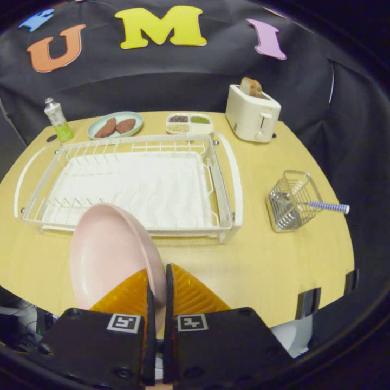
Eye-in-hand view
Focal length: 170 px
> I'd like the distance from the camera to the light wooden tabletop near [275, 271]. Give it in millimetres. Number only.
282
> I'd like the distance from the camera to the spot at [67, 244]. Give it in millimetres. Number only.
253
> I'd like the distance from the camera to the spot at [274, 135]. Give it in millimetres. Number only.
607
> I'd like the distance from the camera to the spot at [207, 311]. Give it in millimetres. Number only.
77
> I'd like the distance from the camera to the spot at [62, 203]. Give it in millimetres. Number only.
303
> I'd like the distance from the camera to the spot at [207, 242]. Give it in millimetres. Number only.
306
